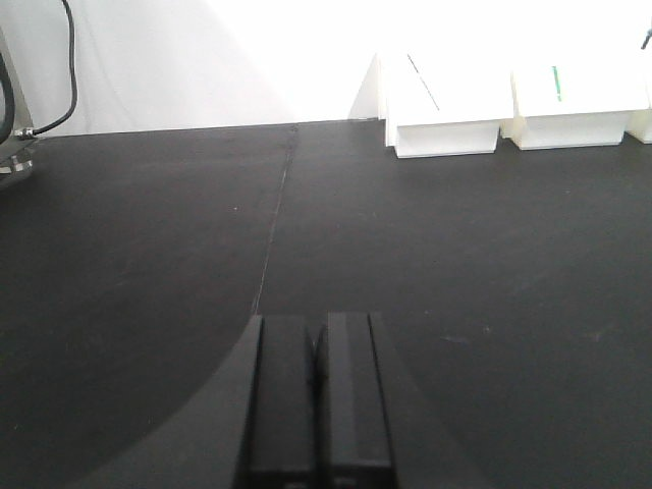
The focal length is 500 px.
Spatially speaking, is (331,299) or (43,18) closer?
(331,299)

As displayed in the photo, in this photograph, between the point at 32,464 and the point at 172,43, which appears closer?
the point at 32,464

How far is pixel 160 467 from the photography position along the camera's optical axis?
6.6cm

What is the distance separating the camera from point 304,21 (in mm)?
805

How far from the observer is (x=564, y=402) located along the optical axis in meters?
0.299

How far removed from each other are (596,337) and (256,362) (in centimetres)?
32.7

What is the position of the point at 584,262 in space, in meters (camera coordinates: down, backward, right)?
(0.034, -0.428, 0.227)

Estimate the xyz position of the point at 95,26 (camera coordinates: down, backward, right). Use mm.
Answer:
(-311, -806, -349)

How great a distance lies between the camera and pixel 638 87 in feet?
2.075

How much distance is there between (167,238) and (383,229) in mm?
223

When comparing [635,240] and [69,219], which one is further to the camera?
[69,219]

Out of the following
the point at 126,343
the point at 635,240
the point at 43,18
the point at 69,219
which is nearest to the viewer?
the point at 126,343

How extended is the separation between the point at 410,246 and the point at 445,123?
229 mm

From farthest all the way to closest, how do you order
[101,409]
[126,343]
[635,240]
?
[635,240]
[126,343]
[101,409]

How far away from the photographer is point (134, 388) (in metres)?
0.338

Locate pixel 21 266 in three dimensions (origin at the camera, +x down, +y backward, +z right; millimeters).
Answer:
(44, -498, -288)

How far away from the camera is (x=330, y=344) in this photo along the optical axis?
0.098 metres

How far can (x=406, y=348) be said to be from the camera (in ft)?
1.147

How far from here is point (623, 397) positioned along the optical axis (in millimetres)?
299

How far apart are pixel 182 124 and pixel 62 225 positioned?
350mm

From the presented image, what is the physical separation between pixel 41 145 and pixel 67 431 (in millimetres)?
672

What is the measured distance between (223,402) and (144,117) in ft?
2.824

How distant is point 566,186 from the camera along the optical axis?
0.562 metres
